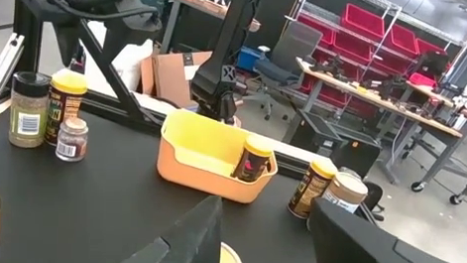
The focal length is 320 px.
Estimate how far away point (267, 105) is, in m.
3.955
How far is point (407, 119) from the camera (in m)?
3.728
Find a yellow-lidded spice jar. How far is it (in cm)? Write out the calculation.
Position in the image: (322, 170)
Endpoints: (293, 213), (328, 160)
Apparent size = sqrt((328 - 293)^2 + (213 - 160)^2) = 64 px
Real size: about 11.6 cm
Depth = focal length * real size / apparent size = 320 * 11.6 / 64 = 58.0 cm
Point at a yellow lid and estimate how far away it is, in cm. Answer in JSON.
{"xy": [68, 81], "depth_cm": 47.6}
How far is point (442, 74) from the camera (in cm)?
387.9
